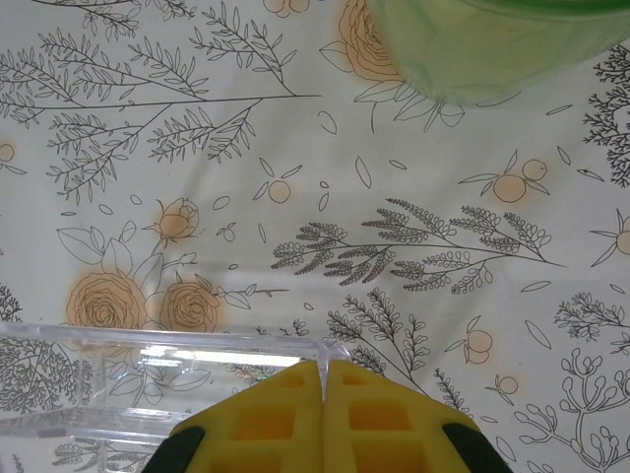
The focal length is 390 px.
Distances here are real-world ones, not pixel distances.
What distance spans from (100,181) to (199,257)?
0.187ft

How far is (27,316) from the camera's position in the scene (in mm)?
180

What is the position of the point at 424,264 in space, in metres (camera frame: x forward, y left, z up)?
(0.151, -0.042, -0.011)

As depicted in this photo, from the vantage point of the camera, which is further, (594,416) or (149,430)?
(149,430)

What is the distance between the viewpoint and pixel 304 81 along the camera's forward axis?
0.155m

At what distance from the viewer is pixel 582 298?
0.471 feet

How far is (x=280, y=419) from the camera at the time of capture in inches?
2.80

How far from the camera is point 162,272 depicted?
0.168 meters

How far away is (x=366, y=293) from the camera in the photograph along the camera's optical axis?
6.12 inches

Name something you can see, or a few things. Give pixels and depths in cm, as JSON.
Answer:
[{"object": "tray", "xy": [148, 374], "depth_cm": 17.3}]

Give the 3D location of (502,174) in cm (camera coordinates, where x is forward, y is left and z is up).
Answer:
(14.6, -7.0, 2.3)

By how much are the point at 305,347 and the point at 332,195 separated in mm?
63

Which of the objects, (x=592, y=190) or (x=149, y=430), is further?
(x=149, y=430)

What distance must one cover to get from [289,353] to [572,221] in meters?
0.121

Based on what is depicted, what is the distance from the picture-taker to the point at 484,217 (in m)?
0.147

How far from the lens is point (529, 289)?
0.146 m

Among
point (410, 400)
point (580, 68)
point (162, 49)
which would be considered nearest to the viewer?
point (410, 400)

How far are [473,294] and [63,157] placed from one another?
18.7cm
